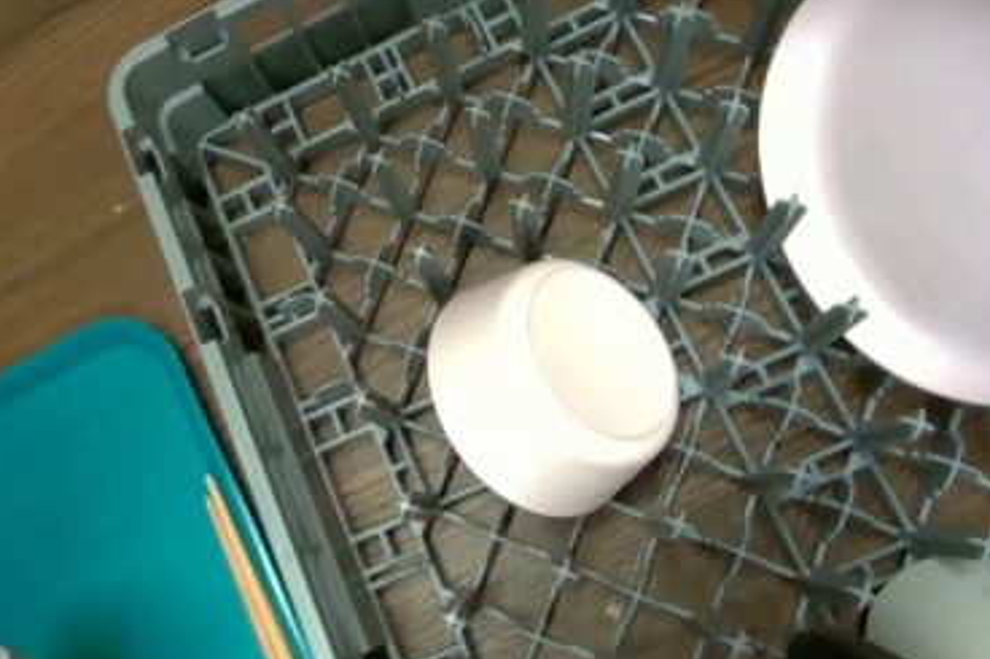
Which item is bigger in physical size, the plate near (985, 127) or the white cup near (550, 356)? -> the plate
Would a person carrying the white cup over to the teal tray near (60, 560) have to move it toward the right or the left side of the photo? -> left
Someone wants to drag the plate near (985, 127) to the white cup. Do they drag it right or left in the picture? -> left
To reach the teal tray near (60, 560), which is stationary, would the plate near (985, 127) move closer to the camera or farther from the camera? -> farther
